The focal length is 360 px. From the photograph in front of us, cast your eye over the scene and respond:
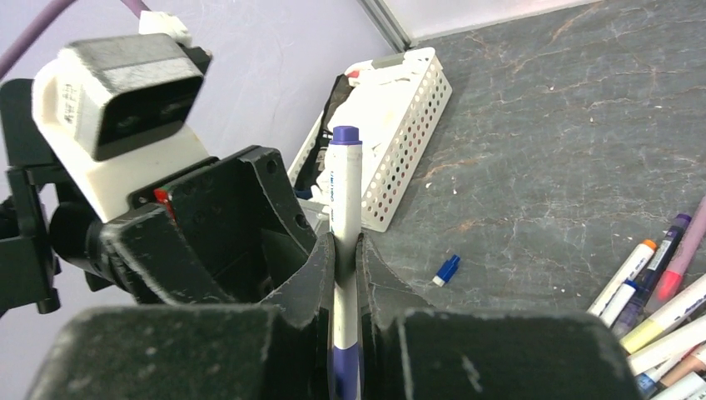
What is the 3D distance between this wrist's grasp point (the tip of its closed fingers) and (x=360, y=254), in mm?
32

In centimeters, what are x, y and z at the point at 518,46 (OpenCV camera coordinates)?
(25.6, -23.7, 54.8)

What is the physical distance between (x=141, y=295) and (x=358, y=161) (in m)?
0.100

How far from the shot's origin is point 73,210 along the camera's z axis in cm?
18.5

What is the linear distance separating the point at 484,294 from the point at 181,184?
1.129 feet

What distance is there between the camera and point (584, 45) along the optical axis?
474 mm

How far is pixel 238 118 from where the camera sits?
0.601 meters

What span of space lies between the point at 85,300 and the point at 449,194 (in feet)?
1.731

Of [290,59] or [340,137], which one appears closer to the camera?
[340,137]

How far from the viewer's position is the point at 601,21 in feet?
1.557

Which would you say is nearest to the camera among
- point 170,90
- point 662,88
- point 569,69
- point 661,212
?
point 170,90

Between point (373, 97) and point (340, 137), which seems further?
point (373, 97)

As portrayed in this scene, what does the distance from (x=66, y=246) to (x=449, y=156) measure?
460mm

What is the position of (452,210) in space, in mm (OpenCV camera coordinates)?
(135, 12, 478)

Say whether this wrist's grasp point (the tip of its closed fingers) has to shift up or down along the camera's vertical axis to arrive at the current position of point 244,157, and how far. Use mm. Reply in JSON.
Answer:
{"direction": "up", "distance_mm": 38}

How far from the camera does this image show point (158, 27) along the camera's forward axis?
0.142m

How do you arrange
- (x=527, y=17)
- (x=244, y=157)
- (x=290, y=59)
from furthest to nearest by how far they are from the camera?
1. (x=290, y=59)
2. (x=527, y=17)
3. (x=244, y=157)

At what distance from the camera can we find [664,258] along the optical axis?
0.306 m

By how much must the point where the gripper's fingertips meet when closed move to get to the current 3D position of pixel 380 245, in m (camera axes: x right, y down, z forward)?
(0.045, 0.048, 0.379)

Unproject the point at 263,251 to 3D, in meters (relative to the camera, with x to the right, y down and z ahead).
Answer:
(-0.048, 0.027, 0.197)

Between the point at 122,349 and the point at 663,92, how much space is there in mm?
514

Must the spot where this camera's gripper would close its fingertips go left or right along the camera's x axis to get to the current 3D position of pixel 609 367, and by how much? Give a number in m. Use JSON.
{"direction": "right", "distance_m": 0.025}

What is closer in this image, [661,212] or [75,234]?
[75,234]

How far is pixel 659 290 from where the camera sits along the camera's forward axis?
29.7 cm

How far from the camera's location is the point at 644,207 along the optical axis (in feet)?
1.117

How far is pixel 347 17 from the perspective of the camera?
0.710 meters

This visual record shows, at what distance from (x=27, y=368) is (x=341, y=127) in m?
0.589
